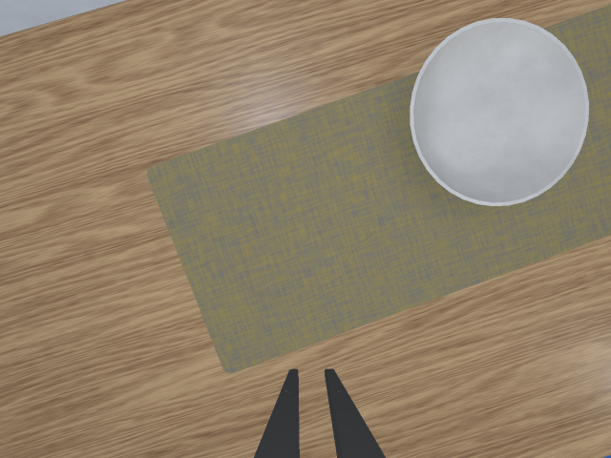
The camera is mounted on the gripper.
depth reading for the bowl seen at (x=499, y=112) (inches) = 12.1
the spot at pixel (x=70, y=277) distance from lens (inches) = 12.0
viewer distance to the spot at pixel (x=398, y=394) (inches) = 12.9
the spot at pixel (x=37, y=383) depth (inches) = 12.2
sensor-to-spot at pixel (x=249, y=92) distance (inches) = 11.8
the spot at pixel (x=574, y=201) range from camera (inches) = 12.6
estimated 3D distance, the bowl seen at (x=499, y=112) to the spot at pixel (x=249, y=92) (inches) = 9.0
